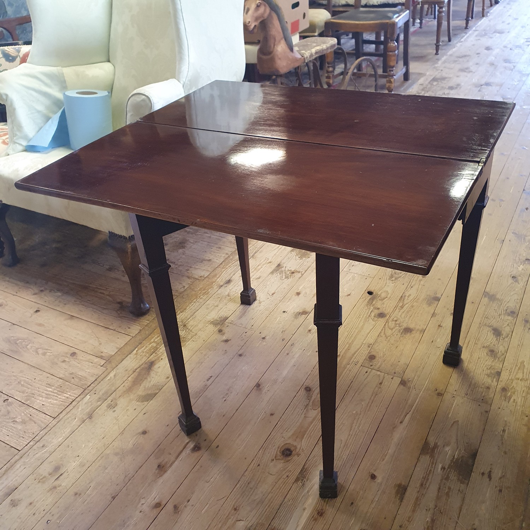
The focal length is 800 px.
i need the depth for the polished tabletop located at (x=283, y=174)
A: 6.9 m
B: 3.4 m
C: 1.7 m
C
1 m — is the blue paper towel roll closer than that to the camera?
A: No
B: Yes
A
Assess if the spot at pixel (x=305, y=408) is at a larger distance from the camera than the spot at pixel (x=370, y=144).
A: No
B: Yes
B
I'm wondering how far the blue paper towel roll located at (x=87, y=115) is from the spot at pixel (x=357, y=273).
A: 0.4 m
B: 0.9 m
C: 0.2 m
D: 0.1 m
B
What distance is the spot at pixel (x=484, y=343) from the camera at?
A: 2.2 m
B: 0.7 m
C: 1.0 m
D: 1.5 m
A
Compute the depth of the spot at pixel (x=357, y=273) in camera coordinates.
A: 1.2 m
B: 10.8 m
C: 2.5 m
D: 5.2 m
C
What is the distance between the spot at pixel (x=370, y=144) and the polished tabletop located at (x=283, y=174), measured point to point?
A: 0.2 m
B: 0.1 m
A
